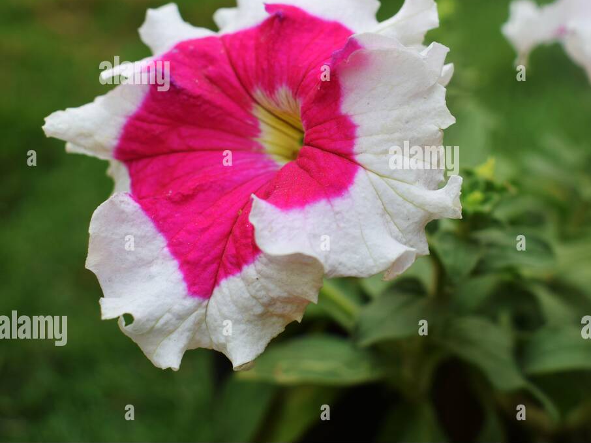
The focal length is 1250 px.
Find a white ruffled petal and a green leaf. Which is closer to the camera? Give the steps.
White ruffled petal: pixel (382, 171), depth: about 22.3 cm
Green leaf: pixel (316, 363), depth: about 28.0 cm
Compare the depths: 22.3 < 28.0
Closer: white ruffled petal
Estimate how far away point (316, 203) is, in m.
0.223
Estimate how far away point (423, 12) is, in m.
0.237
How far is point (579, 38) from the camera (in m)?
0.268
